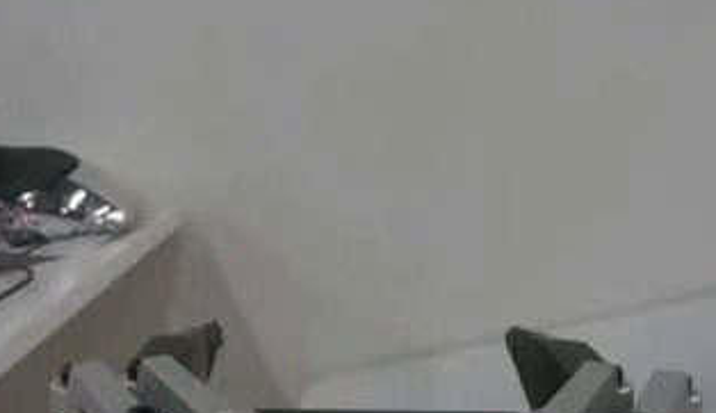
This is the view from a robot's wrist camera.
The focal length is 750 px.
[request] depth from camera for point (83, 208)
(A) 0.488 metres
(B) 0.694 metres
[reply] (B)
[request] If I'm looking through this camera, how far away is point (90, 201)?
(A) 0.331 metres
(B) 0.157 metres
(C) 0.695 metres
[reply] (C)
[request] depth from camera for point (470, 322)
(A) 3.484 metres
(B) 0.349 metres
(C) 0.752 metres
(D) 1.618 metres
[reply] (C)
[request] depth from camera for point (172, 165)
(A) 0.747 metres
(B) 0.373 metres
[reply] (A)
